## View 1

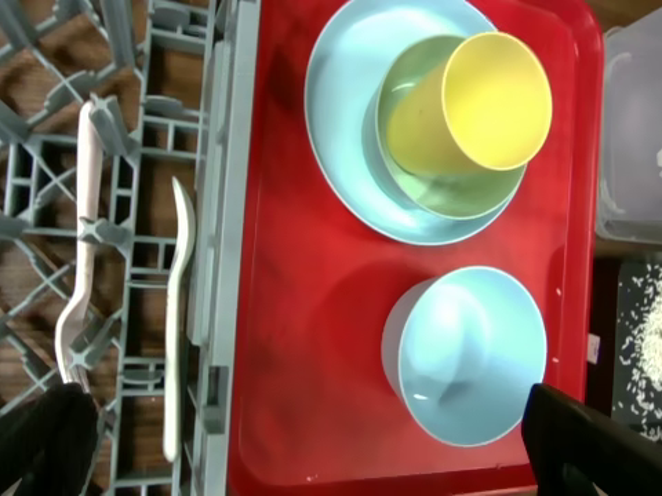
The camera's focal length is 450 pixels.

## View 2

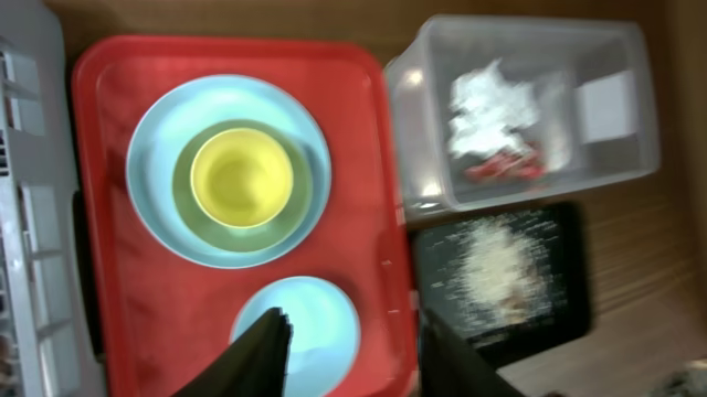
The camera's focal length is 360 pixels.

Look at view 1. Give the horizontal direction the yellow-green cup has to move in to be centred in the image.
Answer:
Left.
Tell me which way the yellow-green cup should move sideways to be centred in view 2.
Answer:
Right.
